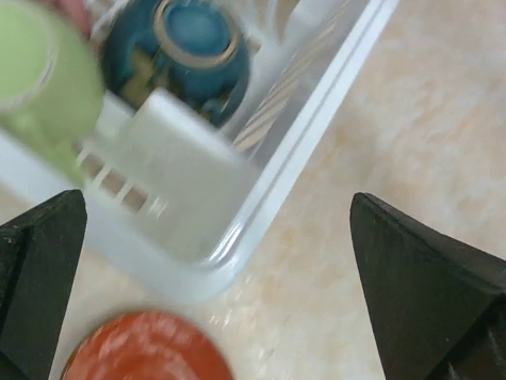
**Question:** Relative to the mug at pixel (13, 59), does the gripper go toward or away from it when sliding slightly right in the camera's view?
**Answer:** away from

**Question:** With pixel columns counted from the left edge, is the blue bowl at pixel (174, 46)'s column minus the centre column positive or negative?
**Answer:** negative

